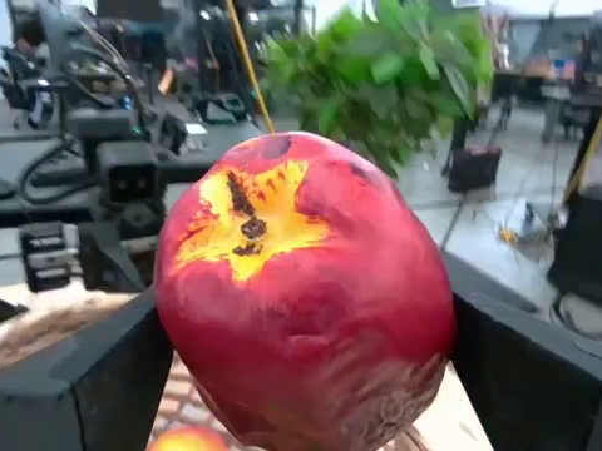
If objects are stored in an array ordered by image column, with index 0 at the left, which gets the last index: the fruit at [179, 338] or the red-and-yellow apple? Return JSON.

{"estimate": "the red-and-yellow apple"}

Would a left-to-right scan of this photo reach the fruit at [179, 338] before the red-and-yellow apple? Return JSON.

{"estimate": "yes"}

